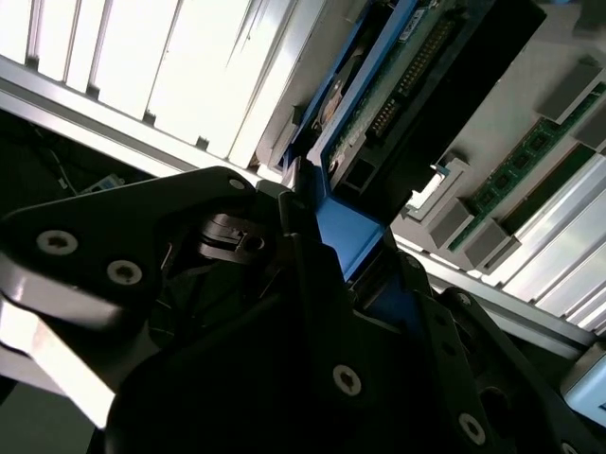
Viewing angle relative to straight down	31°
